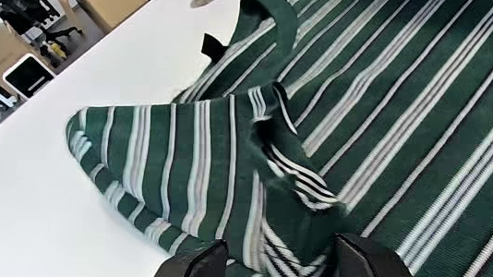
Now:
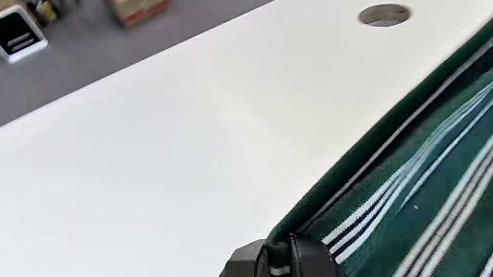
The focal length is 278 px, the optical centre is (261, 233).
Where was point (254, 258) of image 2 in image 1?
on the gripper
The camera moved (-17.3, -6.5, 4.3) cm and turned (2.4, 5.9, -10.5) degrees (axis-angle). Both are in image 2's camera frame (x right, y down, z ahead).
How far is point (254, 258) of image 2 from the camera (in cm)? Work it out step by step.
Match in image 1: it moves with the camera, so can't triangulate
Estimated depth ≈ 7.8 cm
